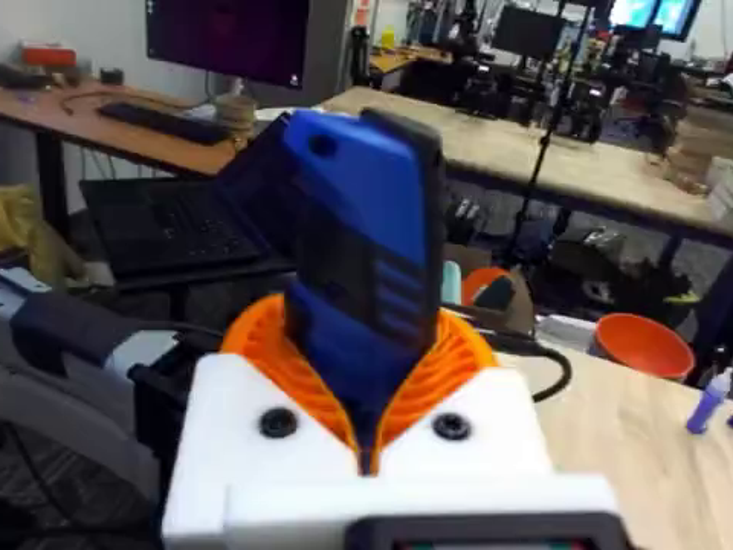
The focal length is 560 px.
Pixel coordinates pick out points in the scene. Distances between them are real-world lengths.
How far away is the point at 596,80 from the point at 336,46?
1.22m

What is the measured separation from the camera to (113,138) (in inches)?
59.06

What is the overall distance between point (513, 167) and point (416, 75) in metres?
1.67

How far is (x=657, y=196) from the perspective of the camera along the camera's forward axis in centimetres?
183.2

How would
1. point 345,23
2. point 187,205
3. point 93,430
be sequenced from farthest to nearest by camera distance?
point 345,23 > point 187,205 > point 93,430

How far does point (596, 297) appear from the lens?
2.04 m

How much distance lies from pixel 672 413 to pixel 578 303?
1332 mm

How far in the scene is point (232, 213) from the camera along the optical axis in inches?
36.84

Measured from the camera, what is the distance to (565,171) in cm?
191.1

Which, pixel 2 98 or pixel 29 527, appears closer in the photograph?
pixel 29 527

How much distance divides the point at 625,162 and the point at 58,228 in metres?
2.20

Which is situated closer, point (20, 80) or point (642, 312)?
point (20, 80)

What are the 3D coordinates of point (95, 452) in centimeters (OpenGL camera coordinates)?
(-20.1, -13.2, -41.1)

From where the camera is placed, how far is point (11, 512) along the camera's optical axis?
139.1 centimetres

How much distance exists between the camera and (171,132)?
5.250 ft

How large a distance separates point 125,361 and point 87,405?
0.07 metres

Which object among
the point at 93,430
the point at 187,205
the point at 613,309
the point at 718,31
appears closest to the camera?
the point at 93,430

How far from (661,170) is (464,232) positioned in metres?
0.76

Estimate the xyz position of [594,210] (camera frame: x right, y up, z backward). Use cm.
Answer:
(71.5, 20.5, -177.1)

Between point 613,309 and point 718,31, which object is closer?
point 613,309

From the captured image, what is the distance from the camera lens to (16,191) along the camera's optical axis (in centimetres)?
132.3

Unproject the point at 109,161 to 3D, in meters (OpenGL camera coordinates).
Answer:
(-1.096, 0.485, -2.344)

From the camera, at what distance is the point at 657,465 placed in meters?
0.67
